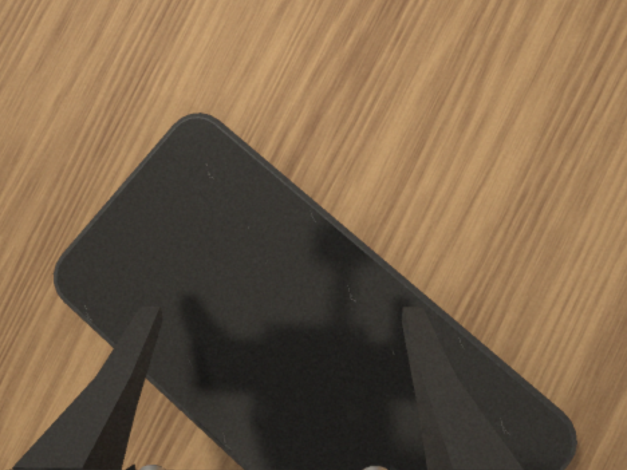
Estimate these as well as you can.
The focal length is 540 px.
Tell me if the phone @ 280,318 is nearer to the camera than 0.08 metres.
nope
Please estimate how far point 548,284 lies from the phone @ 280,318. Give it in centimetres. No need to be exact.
8 centimetres
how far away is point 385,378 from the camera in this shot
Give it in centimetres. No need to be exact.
15 centimetres
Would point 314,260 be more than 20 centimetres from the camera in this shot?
nope
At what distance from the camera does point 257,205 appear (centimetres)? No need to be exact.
16 centimetres
